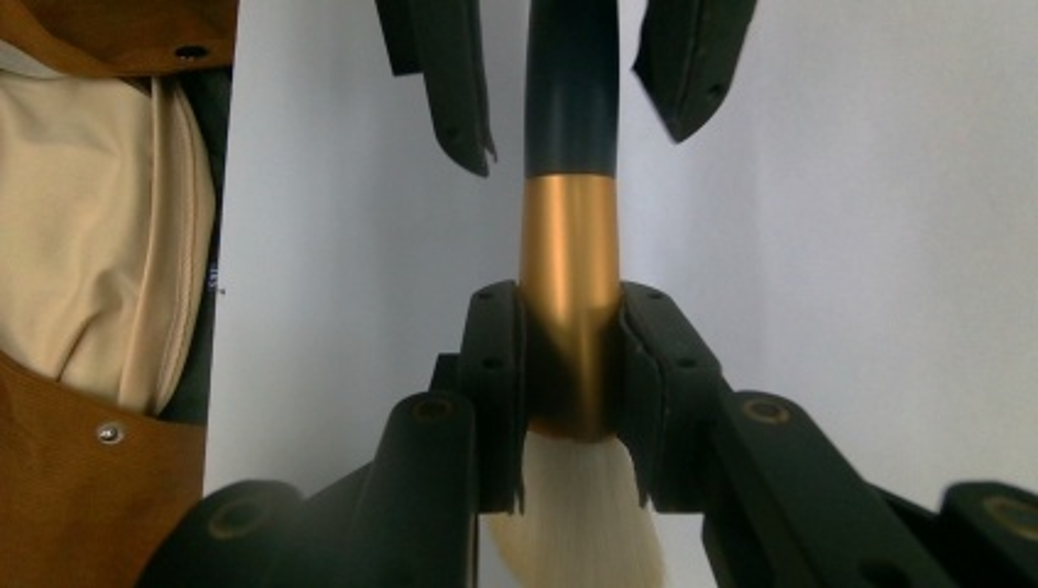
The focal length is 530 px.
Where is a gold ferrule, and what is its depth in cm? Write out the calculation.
Pixel: (571, 241)
Opposite edges: (570, 175), (570, 437)
Apparent span = 437 - 175 = 262 px
Physical span: about 4.0 cm
Distance from the camera = focal length * physical span / apparent span = 530 * 4.0 / 262 = 8.1 cm
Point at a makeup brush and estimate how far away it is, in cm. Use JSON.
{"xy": [578, 542], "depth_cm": 7.8}
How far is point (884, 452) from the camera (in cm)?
16.2
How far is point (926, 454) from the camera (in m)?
0.16
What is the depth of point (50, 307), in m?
0.21
